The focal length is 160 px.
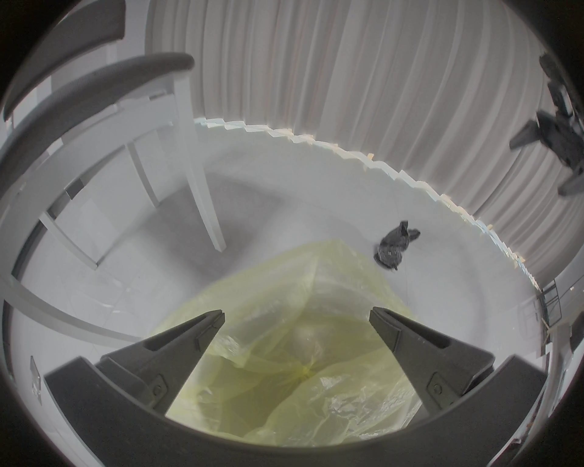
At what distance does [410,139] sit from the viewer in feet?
2.543

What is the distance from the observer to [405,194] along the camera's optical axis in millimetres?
840

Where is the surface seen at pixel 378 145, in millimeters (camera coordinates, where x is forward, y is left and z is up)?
(898, -583, 604)

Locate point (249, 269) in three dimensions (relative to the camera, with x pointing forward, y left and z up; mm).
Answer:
(419, 118, -96)

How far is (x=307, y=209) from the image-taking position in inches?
23.51

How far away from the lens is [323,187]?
713mm

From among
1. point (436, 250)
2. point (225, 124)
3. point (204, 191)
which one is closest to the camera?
point (204, 191)

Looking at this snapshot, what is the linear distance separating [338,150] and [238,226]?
942 mm

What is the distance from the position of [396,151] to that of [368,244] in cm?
82.7

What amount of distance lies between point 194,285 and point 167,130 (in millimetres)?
1594

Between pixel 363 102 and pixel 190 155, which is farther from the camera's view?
pixel 363 102

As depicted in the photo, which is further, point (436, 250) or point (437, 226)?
point (437, 226)

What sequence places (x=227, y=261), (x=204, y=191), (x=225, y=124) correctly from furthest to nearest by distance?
1. (x=225, y=124)
2. (x=227, y=261)
3. (x=204, y=191)

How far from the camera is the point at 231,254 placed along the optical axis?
1.432ft

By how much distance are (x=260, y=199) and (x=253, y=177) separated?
0.164 metres

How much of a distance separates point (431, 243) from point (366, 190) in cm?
42.7

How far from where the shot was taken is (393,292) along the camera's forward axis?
16.90 inches

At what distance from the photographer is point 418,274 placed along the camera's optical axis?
0.485m

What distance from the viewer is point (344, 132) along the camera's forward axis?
36.24 inches

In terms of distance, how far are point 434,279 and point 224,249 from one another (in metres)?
0.774

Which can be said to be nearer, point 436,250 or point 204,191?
point 204,191

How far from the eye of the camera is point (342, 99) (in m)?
0.775

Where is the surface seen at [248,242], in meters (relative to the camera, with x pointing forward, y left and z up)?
(0.472, 0.135, -0.024)
